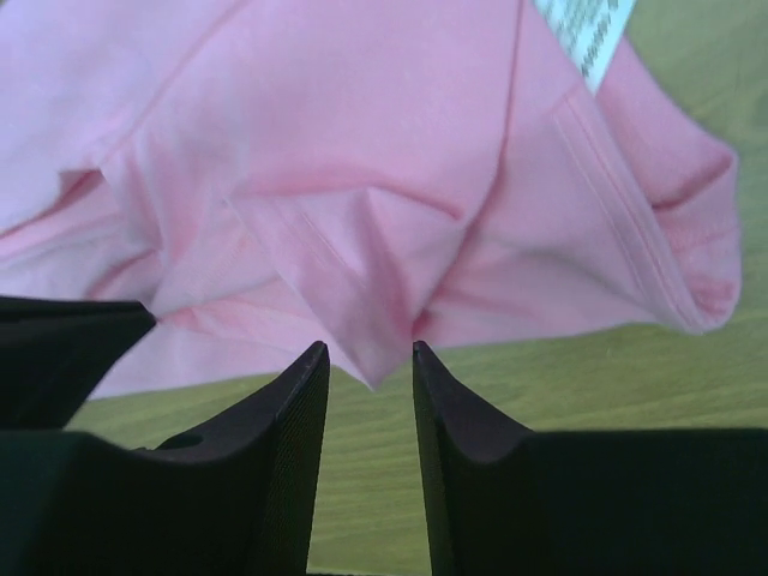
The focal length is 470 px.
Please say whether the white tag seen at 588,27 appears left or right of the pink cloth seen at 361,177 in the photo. right
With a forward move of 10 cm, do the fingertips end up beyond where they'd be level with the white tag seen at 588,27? Yes
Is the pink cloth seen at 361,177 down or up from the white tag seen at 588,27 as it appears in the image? down
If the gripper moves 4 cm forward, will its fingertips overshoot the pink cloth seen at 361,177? No
